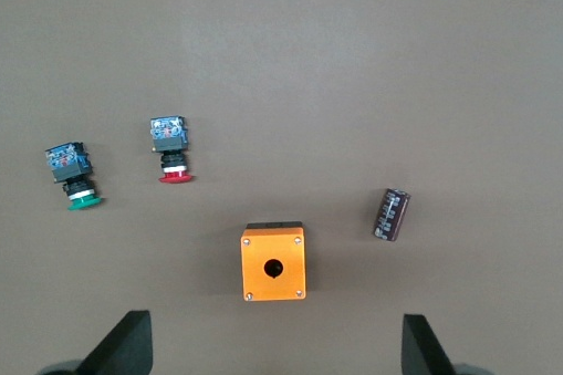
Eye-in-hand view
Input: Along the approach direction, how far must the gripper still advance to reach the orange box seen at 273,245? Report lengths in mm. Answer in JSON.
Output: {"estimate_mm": 321}
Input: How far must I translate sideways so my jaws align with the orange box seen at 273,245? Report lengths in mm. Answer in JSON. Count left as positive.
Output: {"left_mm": 27}
